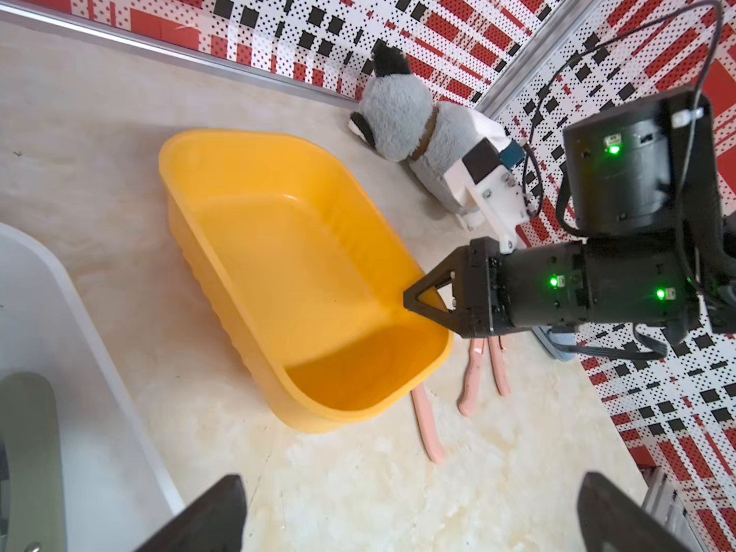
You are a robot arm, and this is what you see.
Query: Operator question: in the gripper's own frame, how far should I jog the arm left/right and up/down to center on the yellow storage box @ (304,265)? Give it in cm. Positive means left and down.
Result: (+10.2, +4.1)
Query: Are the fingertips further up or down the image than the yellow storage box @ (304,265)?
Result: down
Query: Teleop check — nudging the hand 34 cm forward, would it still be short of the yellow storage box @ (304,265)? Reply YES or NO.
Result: NO
